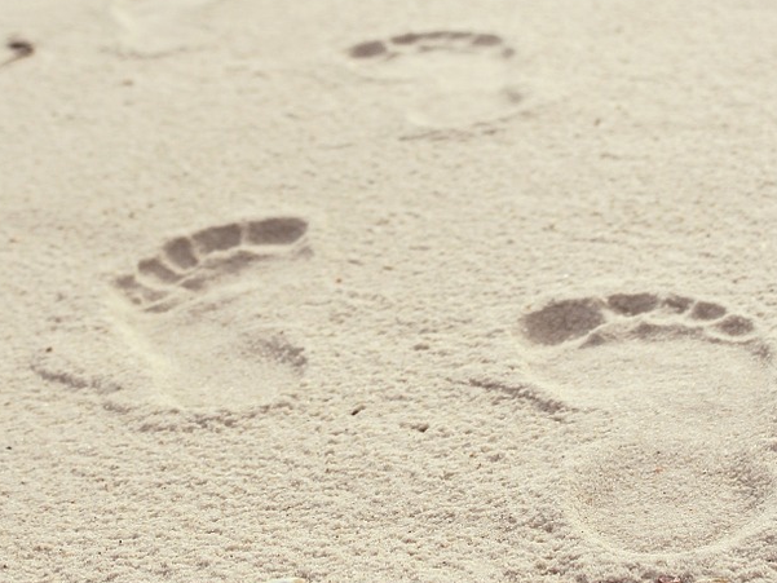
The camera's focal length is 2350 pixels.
[request] What's the minimum gripper opening that fits around the bare footprint located at (658, 416)? [cm] Leave out the unit.
[reply] 9.5
